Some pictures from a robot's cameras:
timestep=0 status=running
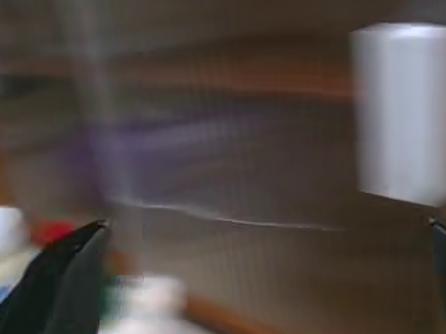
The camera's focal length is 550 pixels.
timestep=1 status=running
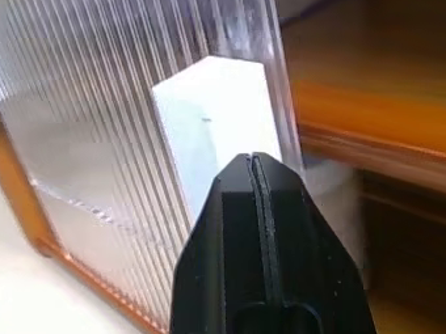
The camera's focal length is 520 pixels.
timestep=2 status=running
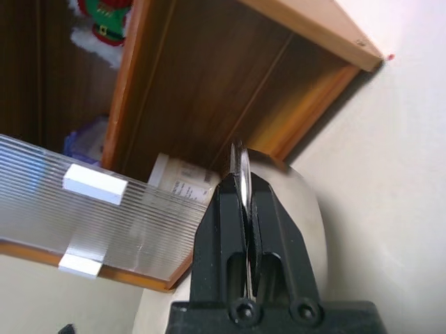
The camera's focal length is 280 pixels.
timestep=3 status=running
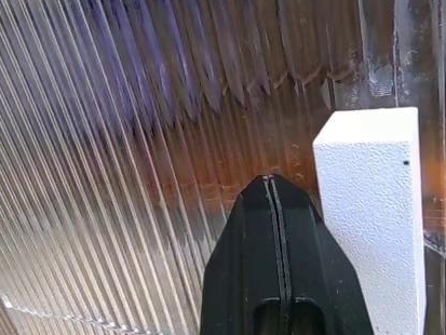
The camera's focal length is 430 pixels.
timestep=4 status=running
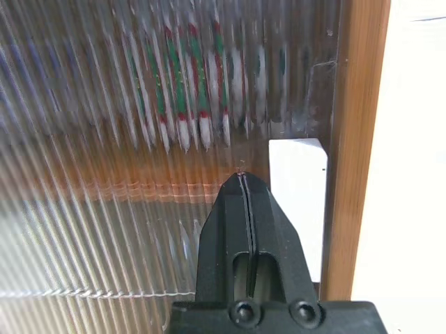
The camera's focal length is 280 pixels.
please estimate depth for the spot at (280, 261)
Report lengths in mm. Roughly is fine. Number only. 68
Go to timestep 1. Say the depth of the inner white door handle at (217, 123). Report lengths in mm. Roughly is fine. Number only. 109
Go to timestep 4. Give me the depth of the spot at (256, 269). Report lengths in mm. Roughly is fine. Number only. 72
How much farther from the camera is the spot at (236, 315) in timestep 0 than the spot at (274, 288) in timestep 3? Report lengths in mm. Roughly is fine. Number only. 219
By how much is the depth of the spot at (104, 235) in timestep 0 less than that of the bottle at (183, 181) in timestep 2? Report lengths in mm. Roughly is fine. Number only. 308
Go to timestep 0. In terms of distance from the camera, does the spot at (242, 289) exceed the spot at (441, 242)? Yes.
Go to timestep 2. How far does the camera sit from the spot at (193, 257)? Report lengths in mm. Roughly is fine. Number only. 70
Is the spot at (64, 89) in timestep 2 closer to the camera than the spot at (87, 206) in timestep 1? No.
